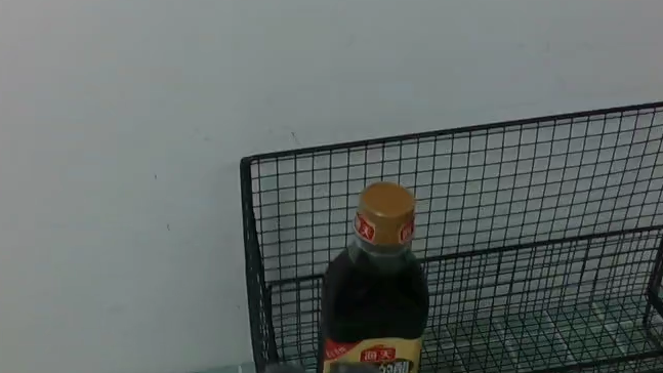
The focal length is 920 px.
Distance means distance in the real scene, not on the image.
The distance of point (112, 215) from point (307, 175) is about 14.7 centimeters.
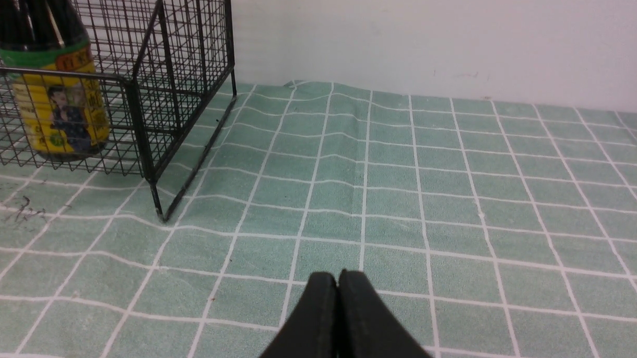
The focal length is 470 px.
The distance of point (581, 107) from point (107, 250) is about 54.1 centimeters.
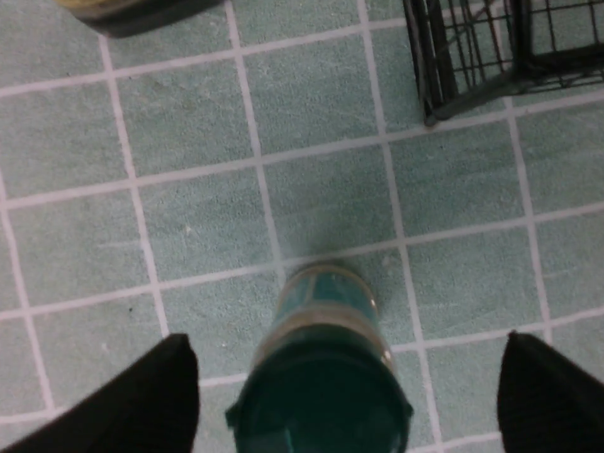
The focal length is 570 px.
The distance of point (450, 29) from point (261, 301) is about 12.4 centimeters.
